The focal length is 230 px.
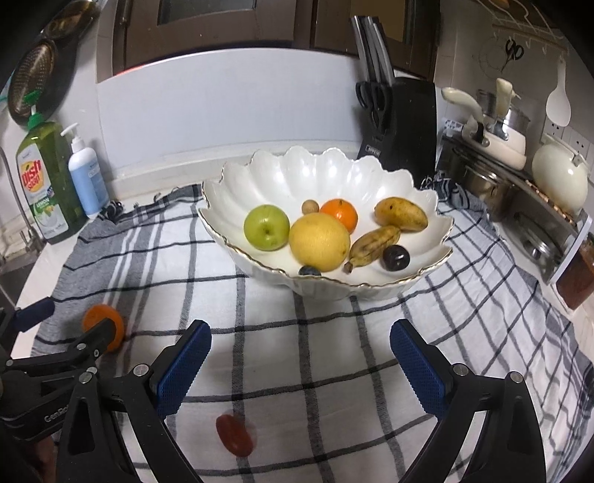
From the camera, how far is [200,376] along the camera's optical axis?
150mm

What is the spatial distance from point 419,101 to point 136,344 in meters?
0.505

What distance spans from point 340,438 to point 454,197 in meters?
0.457

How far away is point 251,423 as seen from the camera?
129 millimetres

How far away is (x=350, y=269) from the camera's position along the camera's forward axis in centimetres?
21.9

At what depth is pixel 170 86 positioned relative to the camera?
261 millimetres

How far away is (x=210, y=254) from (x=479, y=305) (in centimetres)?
33.3

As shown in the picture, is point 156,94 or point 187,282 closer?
point 187,282

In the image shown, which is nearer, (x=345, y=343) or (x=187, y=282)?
(x=345, y=343)

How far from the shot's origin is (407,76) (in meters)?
0.352

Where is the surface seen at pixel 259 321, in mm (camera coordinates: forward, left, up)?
(194, 36, -58)

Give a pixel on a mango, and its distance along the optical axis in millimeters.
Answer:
(401,214), 245 millimeters

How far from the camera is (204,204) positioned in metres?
0.320

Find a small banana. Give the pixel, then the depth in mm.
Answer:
(373,243), 229 mm

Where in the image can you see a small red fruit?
(234, 434)

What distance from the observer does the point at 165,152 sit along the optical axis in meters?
0.340

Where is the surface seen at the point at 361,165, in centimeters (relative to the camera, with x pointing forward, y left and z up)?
(33.6, -9.8, 14.4)

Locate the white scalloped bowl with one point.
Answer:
(334, 175)

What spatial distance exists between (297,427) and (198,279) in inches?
6.72

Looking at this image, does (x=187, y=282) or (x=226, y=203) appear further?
(x=226, y=203)

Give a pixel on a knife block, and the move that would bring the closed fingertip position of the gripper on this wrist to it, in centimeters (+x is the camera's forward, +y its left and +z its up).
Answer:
(399, 126), offset (18.1, -16.3, 24.9)

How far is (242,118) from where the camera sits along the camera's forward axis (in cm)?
34.9

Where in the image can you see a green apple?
(266,227)
